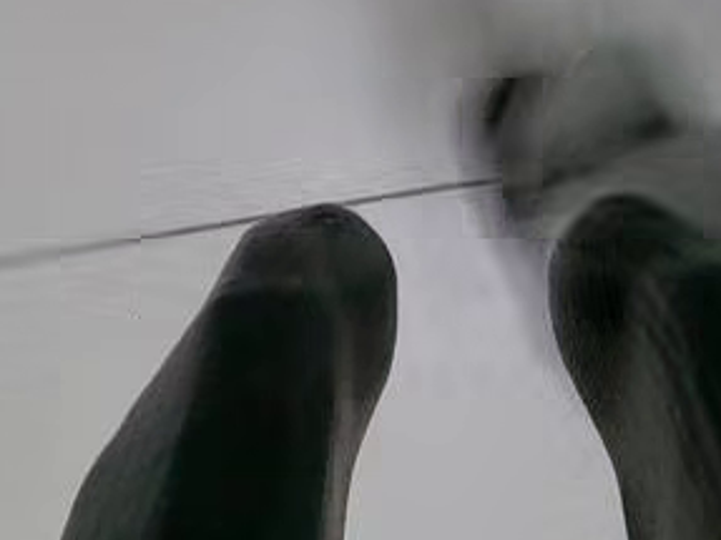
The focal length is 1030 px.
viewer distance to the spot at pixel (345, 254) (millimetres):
87
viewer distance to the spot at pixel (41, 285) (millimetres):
697
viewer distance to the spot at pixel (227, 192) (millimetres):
661
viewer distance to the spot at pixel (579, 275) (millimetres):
94
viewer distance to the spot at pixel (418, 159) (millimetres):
640
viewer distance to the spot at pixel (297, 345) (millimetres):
73
